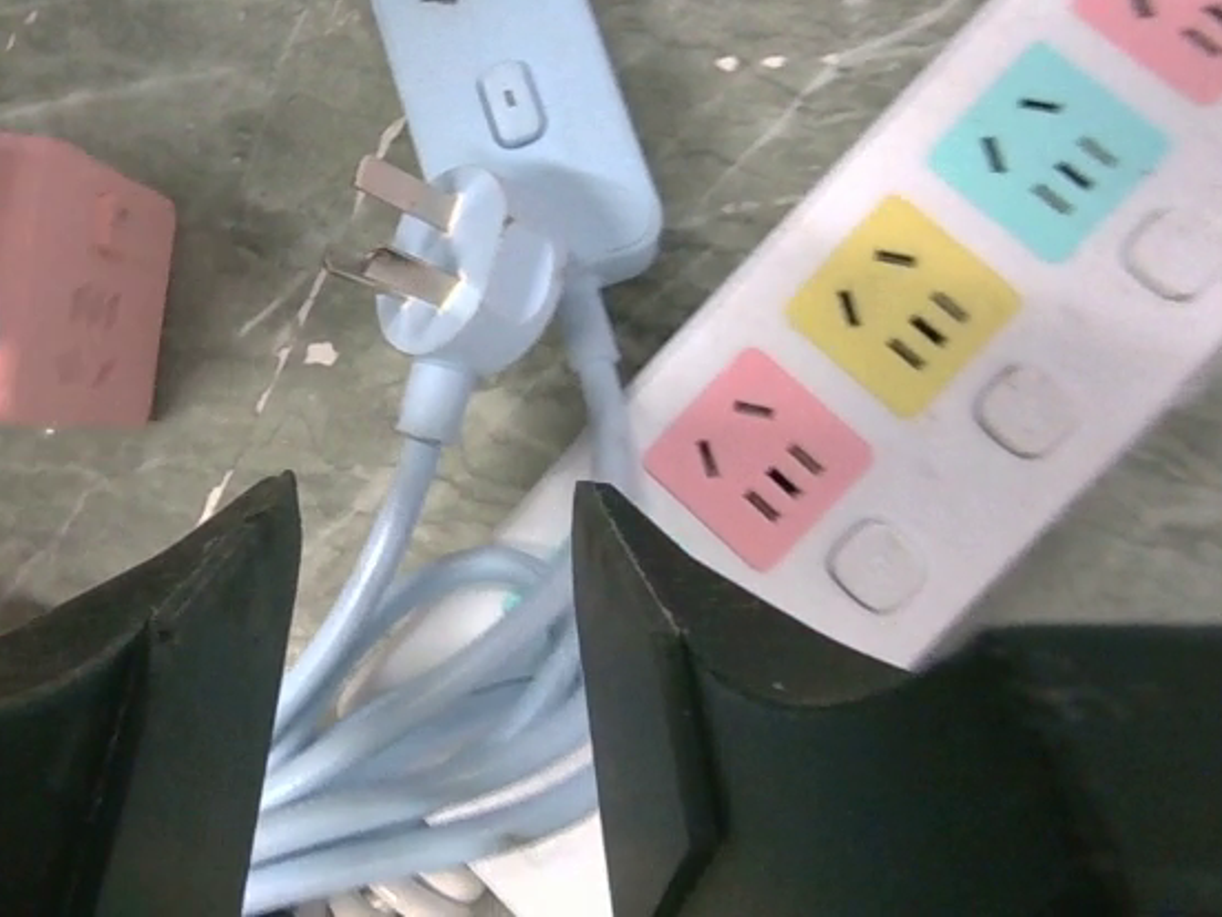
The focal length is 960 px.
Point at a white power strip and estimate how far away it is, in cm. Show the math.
Location: (995, 295)
Edge pixels: (915, 82), (1207, 360)
Apparent size = √((1207 − 915)² + (360 − 82)²) = 403 px
Physical size ≈ 7.7 cm
Depth = focal length × physical size ÷ apparent size = 960 × 7.7 ÷ 403 = 18.3 cm
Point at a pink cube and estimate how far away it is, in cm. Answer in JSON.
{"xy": [45, 220], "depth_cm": 19.0}
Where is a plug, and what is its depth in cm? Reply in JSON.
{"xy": [468, 269], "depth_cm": 17.4}
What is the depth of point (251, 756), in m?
0.117
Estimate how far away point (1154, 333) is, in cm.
18.4
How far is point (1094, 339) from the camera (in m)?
0.185
